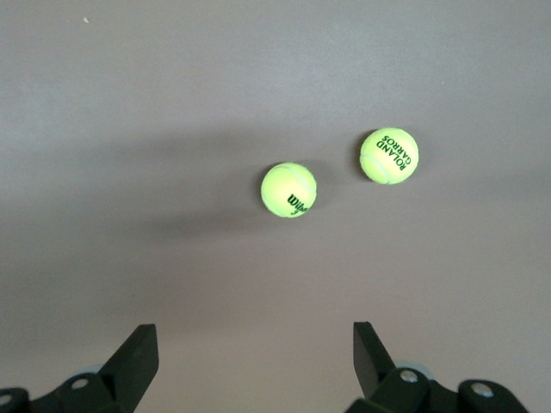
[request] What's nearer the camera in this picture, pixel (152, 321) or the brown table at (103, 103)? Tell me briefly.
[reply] Should be the brown table at (103, 103).
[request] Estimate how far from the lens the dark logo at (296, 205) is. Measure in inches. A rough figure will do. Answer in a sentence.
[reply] That's 15 inches.
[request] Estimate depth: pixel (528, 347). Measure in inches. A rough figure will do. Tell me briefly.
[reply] Depth: 21 inches.
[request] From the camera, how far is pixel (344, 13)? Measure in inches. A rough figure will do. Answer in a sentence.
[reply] It's roughly 15 inches from the lens.
